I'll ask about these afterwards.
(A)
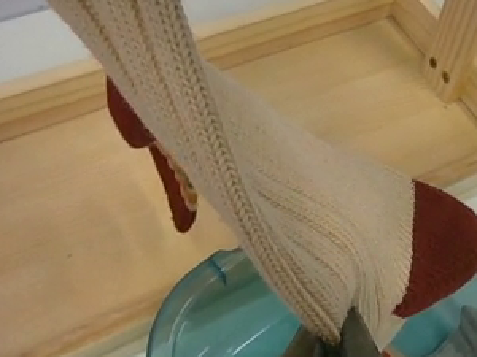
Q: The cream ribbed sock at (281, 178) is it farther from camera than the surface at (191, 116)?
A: yes
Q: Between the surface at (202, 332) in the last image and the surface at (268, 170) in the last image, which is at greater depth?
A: Probably the surface at (202, 332) in the last image.
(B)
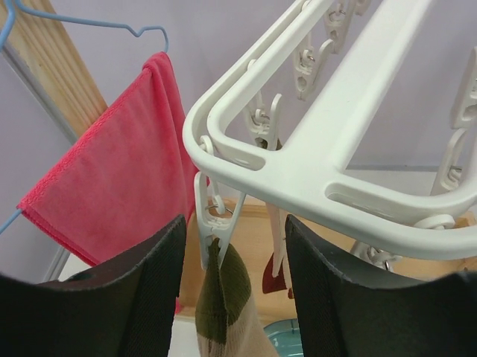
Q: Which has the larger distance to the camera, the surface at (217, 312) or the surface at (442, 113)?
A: The farther one is the surface at (442, 113).
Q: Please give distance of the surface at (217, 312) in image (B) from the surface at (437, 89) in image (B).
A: Around 58.6 centimetres.
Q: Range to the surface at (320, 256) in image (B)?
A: Depth: 8.9 centimetres.
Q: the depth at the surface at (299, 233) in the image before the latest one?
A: Looks like 13.7 centimetres.
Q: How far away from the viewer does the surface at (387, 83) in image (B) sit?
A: 14.0 centimetres.
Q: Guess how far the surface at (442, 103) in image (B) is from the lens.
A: It's 54.8 centimetres away.
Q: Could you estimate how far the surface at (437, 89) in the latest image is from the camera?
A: I'd say 52.8 centimetres.
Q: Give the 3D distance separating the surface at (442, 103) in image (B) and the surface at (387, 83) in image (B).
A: Close to 52.6 centimetres.
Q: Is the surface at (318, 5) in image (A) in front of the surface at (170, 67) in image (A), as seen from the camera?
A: no
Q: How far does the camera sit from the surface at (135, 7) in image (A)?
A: 10.8 centimetres from the camera.
